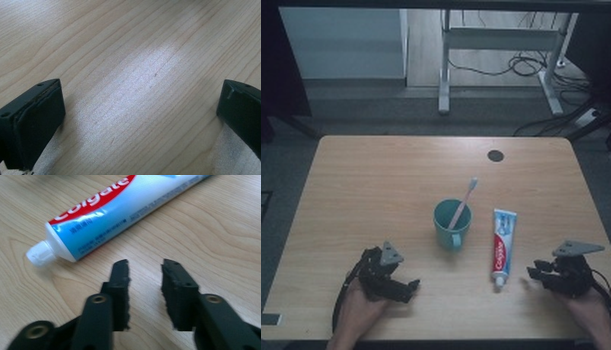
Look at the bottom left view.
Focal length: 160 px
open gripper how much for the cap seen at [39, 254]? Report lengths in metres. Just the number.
0.018
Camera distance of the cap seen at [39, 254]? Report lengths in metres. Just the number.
0.124
